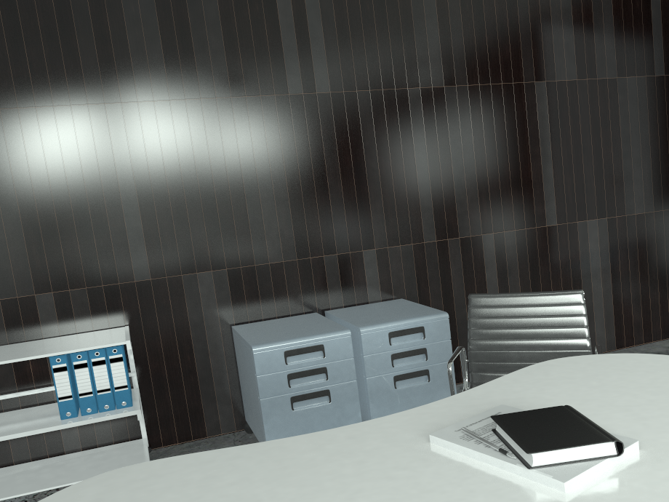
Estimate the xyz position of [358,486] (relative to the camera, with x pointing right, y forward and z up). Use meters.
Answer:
(0.04, 1.09, -0.40)

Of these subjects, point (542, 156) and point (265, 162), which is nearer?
point (265, 162)

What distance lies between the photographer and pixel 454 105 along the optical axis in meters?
3.75

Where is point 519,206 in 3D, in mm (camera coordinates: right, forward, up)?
(1127, 3918, 268)

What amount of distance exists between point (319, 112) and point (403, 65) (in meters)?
0.58

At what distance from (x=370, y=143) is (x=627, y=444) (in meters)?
2.68

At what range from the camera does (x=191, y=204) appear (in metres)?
3.30

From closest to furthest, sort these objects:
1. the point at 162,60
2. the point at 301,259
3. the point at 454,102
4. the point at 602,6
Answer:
1. the point at 162,60
2. the point at 301,259
3. the point at 454,102
4. the point at 602,6

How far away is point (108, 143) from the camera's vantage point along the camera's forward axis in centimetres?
316

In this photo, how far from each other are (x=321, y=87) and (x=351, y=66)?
0.21 meters

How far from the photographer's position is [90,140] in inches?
123

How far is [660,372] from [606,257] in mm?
2856

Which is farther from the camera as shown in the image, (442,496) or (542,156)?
(542,156)

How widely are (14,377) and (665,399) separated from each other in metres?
2.86

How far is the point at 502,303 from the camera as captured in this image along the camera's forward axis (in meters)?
2.64

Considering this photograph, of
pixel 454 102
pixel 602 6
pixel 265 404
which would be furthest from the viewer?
pixel 602 6

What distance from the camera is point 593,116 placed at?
13.3ft

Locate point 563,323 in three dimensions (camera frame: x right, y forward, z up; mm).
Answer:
(909, 2542, -287)

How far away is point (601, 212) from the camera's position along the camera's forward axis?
13.5ft

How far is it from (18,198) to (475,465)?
105 inches

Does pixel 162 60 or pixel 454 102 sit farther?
pixel 454 102

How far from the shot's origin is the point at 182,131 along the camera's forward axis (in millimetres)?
3271

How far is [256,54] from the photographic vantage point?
338 centimetres
